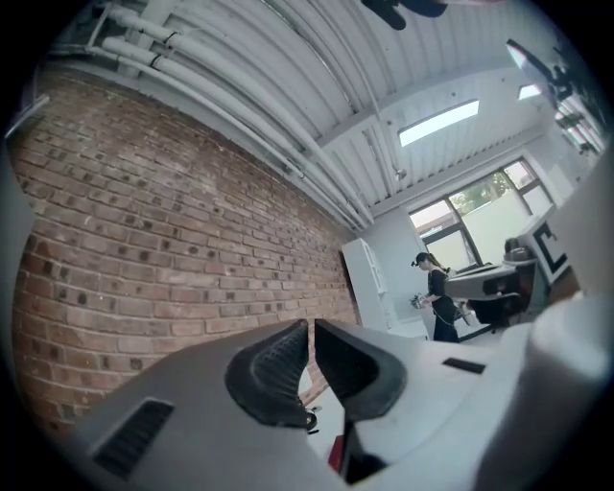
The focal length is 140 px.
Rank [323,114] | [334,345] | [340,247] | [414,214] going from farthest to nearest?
1. [414,214]
2. [340,247]
3. [323,114]
4. [334,345]

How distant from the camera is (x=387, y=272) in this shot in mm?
2314

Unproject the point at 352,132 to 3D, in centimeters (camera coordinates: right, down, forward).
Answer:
(43.8, -113.1, 119.4)

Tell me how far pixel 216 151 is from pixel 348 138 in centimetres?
122.8

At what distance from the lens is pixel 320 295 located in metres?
1.083

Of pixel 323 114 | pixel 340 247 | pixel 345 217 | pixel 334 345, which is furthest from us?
pixel 345 217

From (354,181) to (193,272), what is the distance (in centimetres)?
228.9

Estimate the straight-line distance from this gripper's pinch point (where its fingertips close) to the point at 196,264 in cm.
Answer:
59.3

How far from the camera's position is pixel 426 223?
2325mm

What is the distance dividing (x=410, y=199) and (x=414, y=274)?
1.396 m

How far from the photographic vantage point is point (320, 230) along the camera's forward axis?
5.159 feet

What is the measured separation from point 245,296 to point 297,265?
466mm

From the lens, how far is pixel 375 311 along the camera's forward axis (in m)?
1.291

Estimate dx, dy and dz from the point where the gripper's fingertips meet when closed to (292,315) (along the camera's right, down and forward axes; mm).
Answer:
(-105, 352, 670)

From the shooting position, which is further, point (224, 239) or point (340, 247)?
point (340, 247)

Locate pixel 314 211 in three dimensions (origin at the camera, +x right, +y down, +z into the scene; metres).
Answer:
(0.061, -0.394, 1.643)

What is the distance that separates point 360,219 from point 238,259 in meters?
2.176

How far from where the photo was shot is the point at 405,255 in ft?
7.222

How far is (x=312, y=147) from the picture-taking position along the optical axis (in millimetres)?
1119

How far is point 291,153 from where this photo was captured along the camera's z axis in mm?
1136

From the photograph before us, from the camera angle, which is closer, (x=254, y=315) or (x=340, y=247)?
(x=254, y=315)

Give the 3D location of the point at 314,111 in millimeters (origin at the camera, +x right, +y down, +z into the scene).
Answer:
(52, -1321, 1116)

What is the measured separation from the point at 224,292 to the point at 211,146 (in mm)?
937

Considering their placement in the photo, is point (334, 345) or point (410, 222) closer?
point (334, 345)

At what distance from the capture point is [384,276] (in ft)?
7.579

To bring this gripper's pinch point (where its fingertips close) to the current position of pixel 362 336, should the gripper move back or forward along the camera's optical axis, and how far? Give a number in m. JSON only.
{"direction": "back", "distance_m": 0.039}

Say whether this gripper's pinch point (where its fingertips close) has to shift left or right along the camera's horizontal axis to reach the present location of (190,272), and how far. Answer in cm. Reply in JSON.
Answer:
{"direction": "left", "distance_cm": 46.2}
